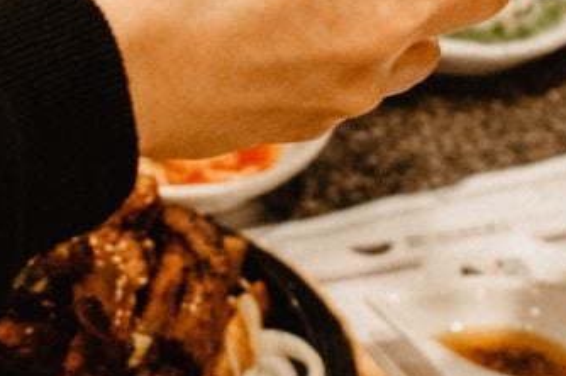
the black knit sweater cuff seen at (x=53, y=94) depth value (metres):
0.583
